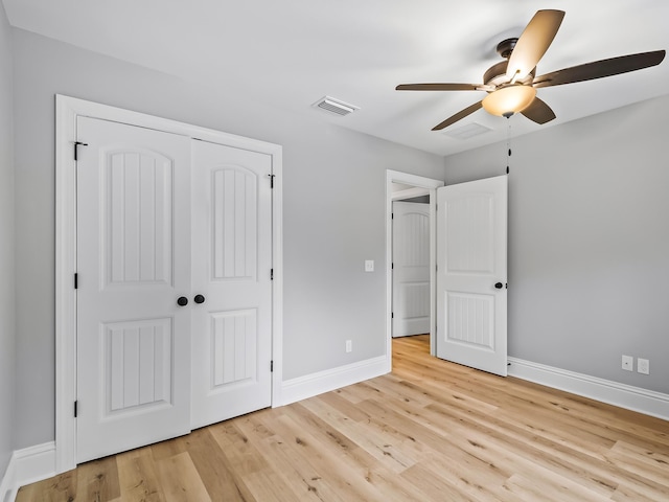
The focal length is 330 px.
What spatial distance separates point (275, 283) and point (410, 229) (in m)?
3.19

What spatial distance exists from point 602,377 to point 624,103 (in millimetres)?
2340

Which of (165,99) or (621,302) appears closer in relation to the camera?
(165,99)

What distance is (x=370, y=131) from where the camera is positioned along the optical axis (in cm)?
339

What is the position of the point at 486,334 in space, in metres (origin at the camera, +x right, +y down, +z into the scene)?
(1.66, 0.90, 3.64)

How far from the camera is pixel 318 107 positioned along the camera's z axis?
2836 mm

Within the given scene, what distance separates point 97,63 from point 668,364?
181 inches

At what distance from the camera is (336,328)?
3.21 m

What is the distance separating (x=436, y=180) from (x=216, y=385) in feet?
10.8

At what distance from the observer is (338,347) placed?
3225mm

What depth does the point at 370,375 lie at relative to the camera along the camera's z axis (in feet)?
11.3

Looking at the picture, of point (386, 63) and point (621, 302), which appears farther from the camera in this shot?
point (621, 302)

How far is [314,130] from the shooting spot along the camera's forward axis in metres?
3.06

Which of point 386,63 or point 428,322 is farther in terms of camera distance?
point 428,322

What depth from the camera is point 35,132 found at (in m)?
1.91

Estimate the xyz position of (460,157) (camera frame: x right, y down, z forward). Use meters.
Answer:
(1.54, -1.15, 4.10)

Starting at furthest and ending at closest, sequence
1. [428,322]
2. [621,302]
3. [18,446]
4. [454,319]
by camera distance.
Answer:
[428,322]
[454,319]
[621,302]
[18,446]

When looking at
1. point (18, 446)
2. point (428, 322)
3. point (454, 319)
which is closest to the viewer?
point (18, 446)

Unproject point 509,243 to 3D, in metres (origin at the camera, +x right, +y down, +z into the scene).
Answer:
(1.90, -0.09, 3.63)

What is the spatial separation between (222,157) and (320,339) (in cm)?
178

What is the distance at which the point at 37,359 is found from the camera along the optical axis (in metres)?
1.90

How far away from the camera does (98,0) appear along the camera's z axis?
1.68 meters

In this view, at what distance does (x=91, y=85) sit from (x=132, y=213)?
2.68 ft
